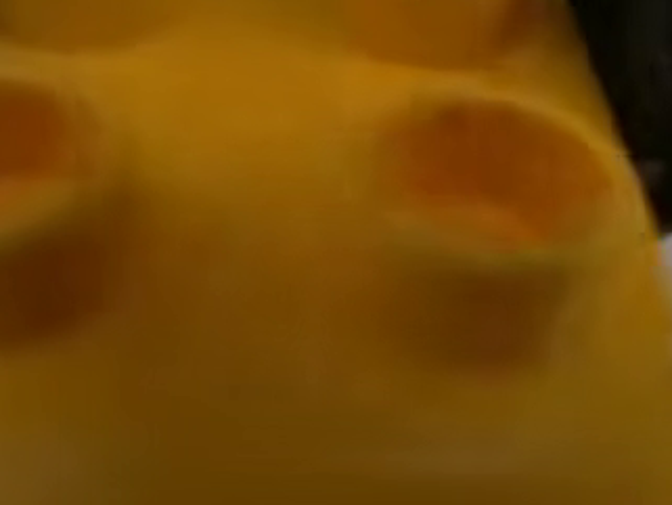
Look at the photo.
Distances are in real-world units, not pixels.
The vector from the spot at (645,51) to the spot at (141,40) has a length of 1 inch.
The spot at (59,17) and the spot at (664,164) sit about 1 inch from each other.
